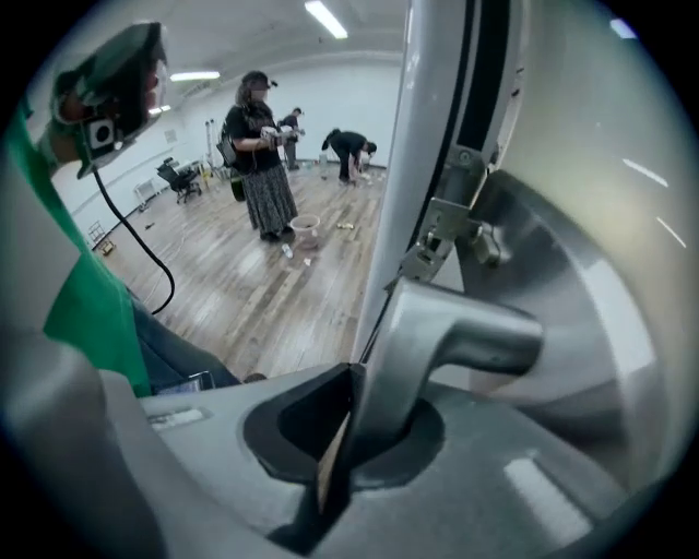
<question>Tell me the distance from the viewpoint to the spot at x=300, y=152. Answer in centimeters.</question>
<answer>~351.9 cm</answer>
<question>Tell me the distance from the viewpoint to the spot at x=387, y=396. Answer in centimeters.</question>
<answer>~6.3 cm</answer>
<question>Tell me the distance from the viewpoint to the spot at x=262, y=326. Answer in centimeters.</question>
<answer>~102.3 cm</answer>
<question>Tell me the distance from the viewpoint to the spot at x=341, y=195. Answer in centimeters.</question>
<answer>~233.7 cm</answer>
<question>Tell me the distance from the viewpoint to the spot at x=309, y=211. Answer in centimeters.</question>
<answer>~200.9 cm</answer>
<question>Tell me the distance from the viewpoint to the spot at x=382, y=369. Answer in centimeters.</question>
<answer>~6.4 cm</answer>
